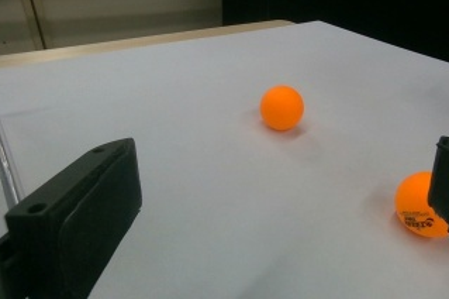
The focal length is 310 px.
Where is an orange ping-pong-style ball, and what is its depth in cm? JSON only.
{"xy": [418, 216], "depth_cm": 17.8}
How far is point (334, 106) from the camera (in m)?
0.333
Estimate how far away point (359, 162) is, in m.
0.253
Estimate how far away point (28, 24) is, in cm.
123.1
